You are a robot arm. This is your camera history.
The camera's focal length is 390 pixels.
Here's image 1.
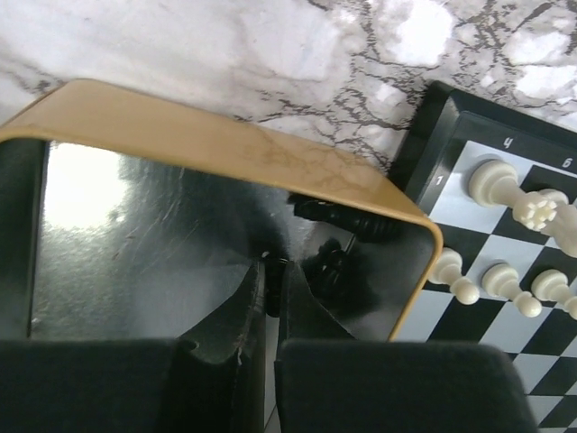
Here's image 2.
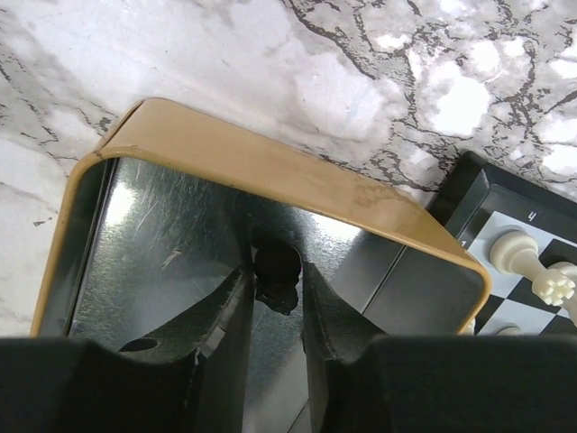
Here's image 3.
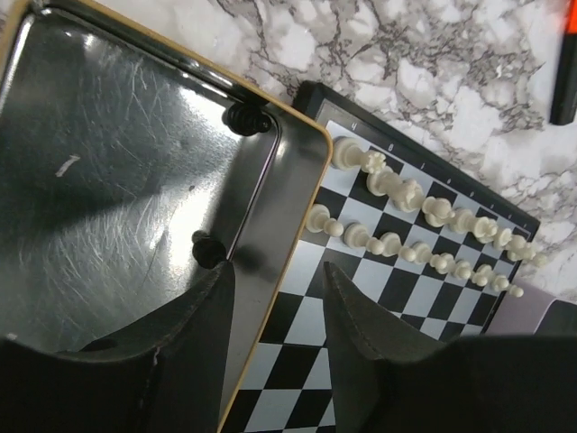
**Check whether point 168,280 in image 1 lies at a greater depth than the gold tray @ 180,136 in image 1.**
yes

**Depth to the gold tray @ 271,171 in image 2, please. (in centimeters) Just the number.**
10.1

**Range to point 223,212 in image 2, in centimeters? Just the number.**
14.0

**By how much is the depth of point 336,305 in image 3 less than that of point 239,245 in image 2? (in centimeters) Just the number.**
4.8

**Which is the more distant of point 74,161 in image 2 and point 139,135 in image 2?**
point 74,161 in image 2

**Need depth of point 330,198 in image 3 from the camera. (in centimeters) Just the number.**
21.5

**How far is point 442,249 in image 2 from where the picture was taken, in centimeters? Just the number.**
10.4

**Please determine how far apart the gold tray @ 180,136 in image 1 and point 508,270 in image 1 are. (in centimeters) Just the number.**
14.4

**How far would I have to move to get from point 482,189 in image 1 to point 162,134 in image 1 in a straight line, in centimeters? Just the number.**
11.0

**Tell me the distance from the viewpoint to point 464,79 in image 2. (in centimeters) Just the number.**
13.4

